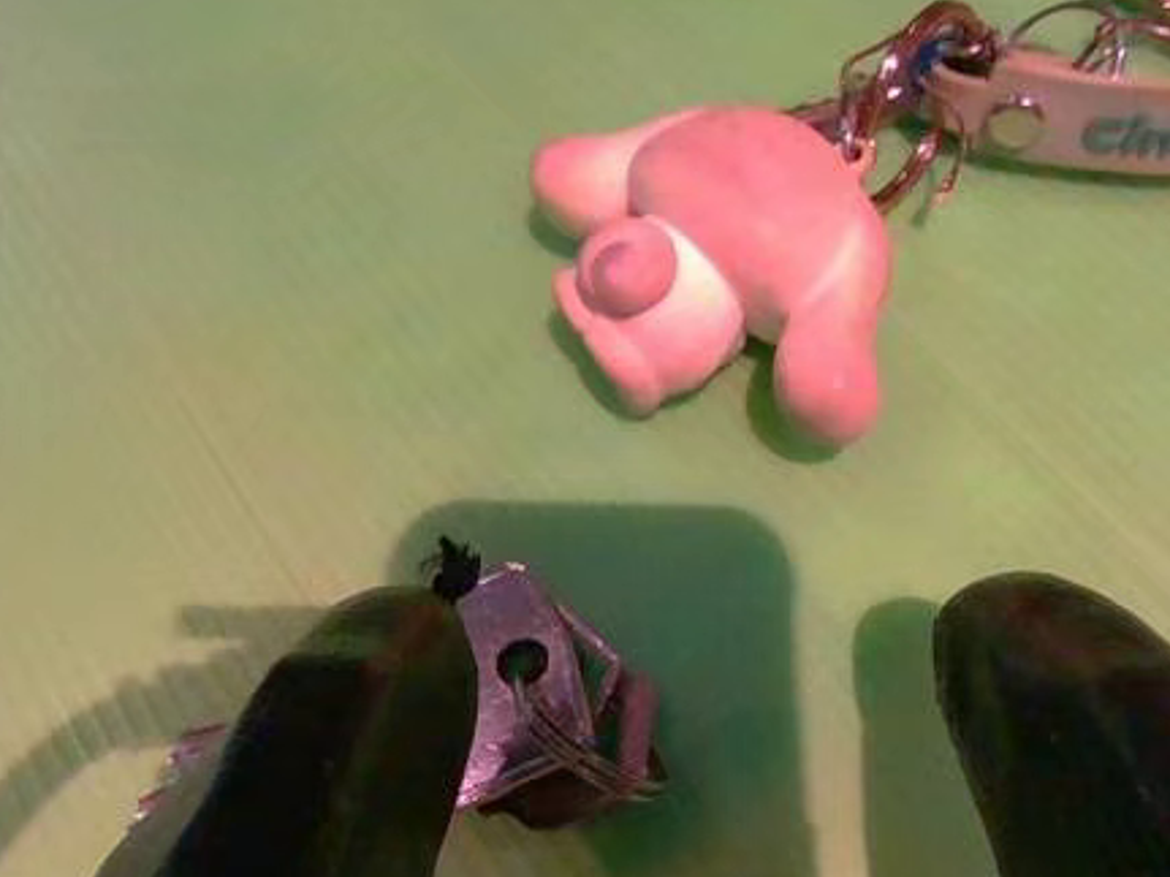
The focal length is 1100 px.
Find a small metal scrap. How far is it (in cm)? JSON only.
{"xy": [565, 750], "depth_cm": 11.4}
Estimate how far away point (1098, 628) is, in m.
0.09
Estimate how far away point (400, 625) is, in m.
0.09
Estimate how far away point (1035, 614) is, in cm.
9.4
